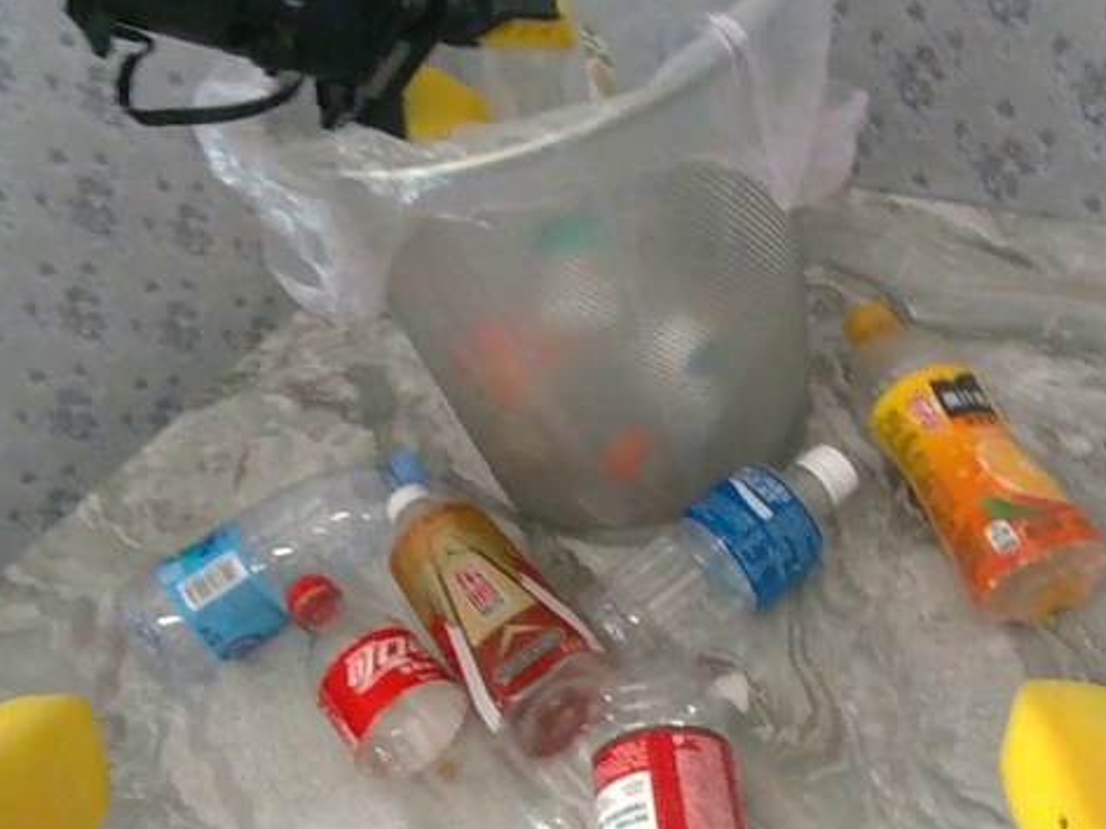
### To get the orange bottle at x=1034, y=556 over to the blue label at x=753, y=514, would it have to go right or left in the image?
Left

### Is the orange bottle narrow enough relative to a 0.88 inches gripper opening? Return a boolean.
False

